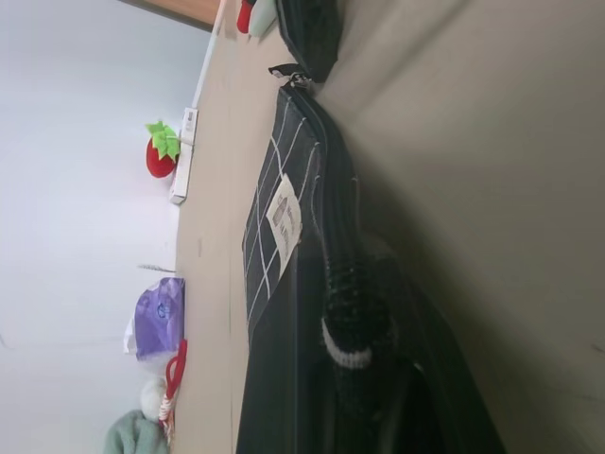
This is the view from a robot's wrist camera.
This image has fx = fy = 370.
Q1. Which is the more faraway one, the spot at pixel 110,432 or the spot at pixel 306,24? Return JSON.
A1. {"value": "spot at pixel 110,432"}

Q2. Which is the more faraway one, the spot at pixel 461,238 or the spot at pixel 336,54? Return JSON.
A2. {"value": "spot at pixel 336,54"}

Q3. Which is the more faraway one, the spot at pixel 330,68 or the spot at pixel 458,260? Return JSON.
A3. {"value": "spot at pixel 330,68"}

Q4. What's the distance to the spot at pixel 428,236 from the camera position? Use centimetres. Return JSON.
A4. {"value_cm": 9.1}

Q5. What is the direct line distance between the spot at pixel 428,236 and the spot at pixel 458,260? Use centimetres. Return JSON.
A5. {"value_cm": 1.1}

